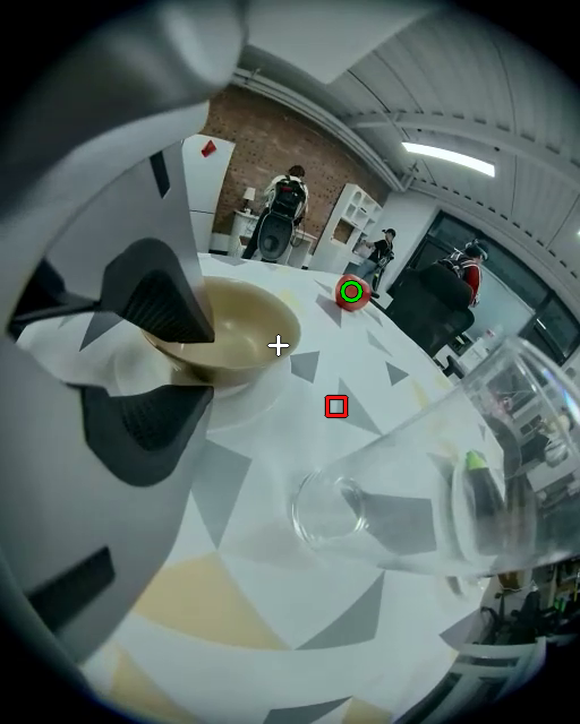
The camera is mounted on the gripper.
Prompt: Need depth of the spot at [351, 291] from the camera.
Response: Approximately 33.1cm.

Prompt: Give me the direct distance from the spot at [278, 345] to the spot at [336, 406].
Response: My estimate is 8.4cm.

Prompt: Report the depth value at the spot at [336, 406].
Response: Roughly 16.6cm from the viewpoint.

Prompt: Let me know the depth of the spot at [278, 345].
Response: It's about 14.4cm away.

